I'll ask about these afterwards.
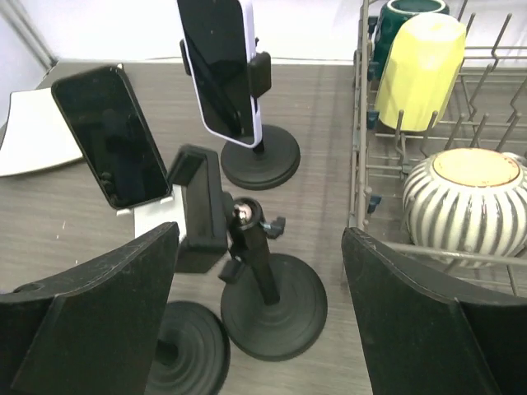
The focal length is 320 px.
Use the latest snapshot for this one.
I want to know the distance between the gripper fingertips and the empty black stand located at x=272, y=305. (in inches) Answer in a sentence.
The Euclidean distance from the gripper fingertips to the empty black stand located at x=272, y=305 is 7.9 inches.
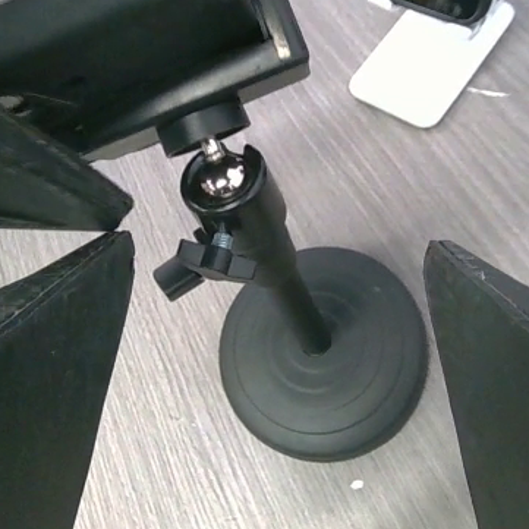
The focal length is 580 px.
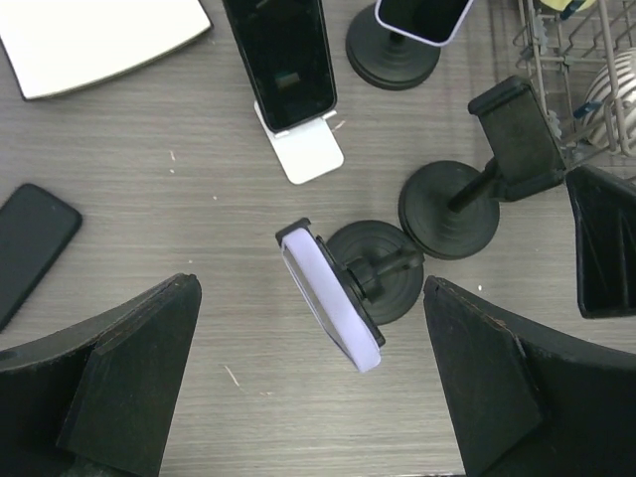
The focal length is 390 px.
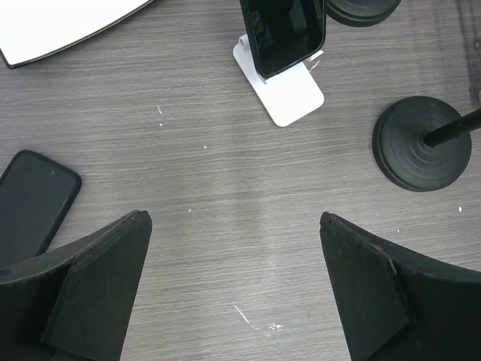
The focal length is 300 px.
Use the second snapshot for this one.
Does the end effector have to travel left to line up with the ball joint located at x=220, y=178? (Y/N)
Y
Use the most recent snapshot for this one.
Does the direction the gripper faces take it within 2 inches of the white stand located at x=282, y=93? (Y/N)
N
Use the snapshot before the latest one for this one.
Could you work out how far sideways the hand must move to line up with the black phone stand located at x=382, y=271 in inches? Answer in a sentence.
Centering the tool tip on the black phone stand located at x=382, y=271 calls for a sideways translation of 1.7 inches right.
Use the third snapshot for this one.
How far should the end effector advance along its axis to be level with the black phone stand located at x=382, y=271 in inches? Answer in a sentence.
Counting only the direction the gripper points, the black phone stand located at x=382, y=271 is ahead of the jaw tips by 2.3 inches.
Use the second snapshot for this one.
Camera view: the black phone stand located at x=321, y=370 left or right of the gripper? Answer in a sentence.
To line up with the black phone stand located at x=321, y=370, the gripper must shift right.
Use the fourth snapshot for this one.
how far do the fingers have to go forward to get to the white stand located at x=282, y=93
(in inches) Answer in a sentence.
The white stand located at x=282, y=93 lies ahead of the gripper tips, along the gripper axis, by 8.2 inches.
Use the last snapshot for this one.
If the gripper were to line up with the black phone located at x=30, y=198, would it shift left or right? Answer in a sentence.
Measured against the claw, the black phone located at x=30, y=198 lies left.
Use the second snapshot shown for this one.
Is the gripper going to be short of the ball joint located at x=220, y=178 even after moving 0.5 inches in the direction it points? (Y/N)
Y
